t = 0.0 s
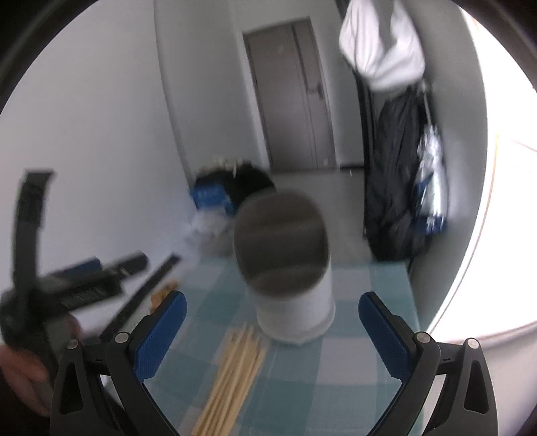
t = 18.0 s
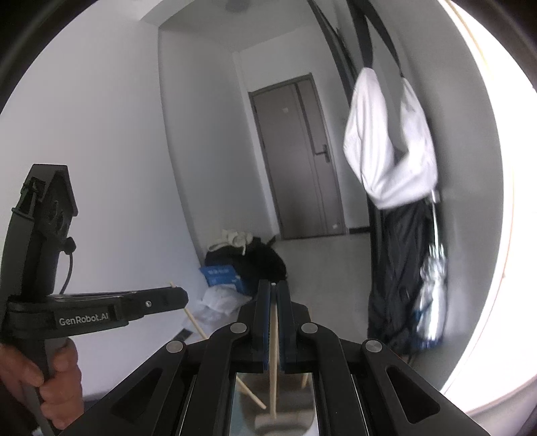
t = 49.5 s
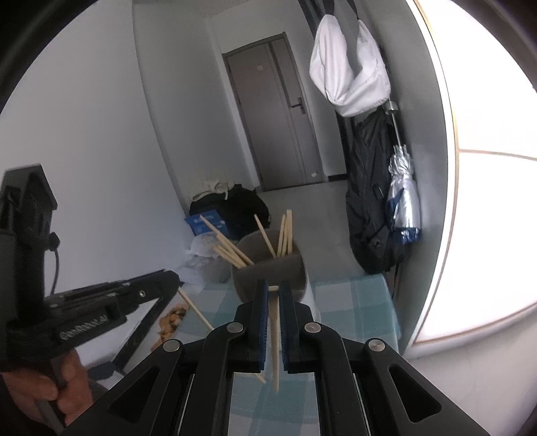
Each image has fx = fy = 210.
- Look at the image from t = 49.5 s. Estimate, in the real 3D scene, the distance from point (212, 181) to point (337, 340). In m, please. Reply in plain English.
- The segment joining point (212, 181) and point (337, 340) has a length of 1.605 meters.
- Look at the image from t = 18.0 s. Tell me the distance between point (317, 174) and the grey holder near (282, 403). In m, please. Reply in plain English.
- distance from point (317, 174) to the grey holder near (282, 403) is roughly 2.379 meters
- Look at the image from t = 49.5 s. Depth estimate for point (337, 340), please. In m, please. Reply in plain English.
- Measured from the camera, point (337, 340) is 0.070 meters away.
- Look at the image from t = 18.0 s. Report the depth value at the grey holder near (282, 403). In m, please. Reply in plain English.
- Seen from the camera, the grey holder near (282, 403) lies at a depth of 0.234 meters.
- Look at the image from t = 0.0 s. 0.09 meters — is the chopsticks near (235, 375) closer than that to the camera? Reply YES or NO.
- NO
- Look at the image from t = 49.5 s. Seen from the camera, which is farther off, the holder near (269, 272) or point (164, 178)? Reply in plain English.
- In terms of distance to the camera, between the holder near (269, 272) and point (164, 178) the larger belongs to point (164, 178).
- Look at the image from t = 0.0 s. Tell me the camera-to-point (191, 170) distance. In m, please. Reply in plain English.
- Point (191, 170) lies at roughly 1.385 meters from the camera.
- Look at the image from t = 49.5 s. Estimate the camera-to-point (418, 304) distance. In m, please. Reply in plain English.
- The depth of point (418, 304) is 0.415 meters.
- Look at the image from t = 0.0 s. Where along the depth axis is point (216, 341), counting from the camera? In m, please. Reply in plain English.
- Point (216, 341) lies at roughly 0.277 meters from the camera.
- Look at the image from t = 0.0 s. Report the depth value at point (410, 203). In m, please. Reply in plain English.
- Point (410, 203) appears at a camera distance of 0.383 meters.
